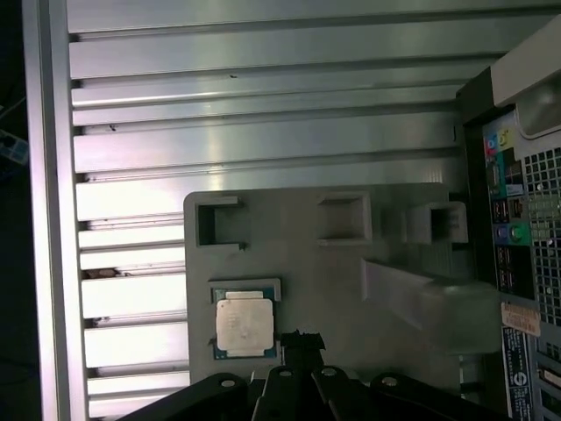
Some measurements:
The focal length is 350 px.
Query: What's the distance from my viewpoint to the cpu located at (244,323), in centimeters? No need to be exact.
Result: approximately 26 centimeters
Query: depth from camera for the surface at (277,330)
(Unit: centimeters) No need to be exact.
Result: approximately 27 centimeters
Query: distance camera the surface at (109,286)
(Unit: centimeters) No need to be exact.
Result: approximately 28 centimeters
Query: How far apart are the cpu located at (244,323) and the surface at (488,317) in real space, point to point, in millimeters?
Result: approximately 170 millimeters
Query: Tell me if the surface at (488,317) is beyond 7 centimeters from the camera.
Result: yes
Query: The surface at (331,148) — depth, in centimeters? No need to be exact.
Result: approximately 29 centimeters
